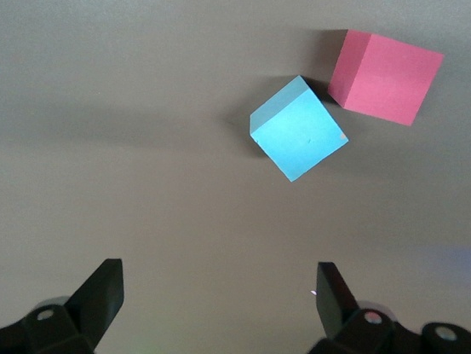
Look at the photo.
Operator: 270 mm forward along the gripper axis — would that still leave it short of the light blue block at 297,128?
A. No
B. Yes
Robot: A. No
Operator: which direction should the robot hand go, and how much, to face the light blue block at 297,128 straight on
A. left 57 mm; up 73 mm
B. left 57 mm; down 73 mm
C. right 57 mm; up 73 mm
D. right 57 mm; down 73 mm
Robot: C. right 57 mm; up 73 mm
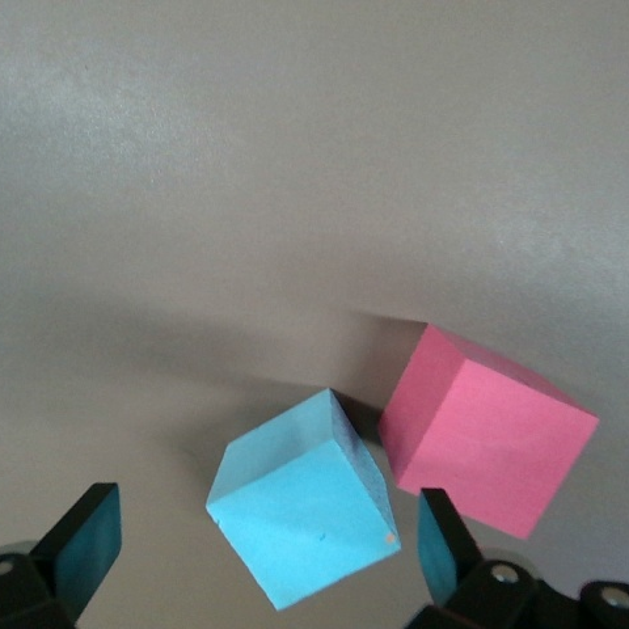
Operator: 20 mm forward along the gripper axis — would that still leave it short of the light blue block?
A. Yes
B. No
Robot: A. Yes
